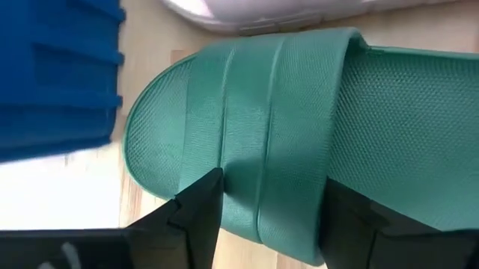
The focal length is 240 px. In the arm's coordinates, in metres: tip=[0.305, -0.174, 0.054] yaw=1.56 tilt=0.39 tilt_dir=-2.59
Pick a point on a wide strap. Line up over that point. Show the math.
Wide strap: pixel (270, 112)
Where the gripper would land: (263, 178)
Offset right in the image ≈ 0.004 m
Offset up in the image ≈ 0.029 m
Image right, in the arm's axes = (cos(yaw), sin(yaw)) = (cos(1.56), sin(1.56)) = (0.011, 1.000)
Image up, in the arm's axes = (-sin(yaw), cos(yaw)) = (-1.000, 0.011)
Move = offset right · image right + offset up · image up = 0.004 · (0.011, 1.000) + 0.029 · (-1.000, 0.011) = (-0.029, 0.004) m
New position = tip + move = (0.305, -0.174) + (-0.029, 0.004) = (0.276, -0.170) m
Length of the move = √((-0.029)² + 0.004²) = 0.029 m
Lined up already (within 0.02 m)? 0.029 ≥ 0.02, so no
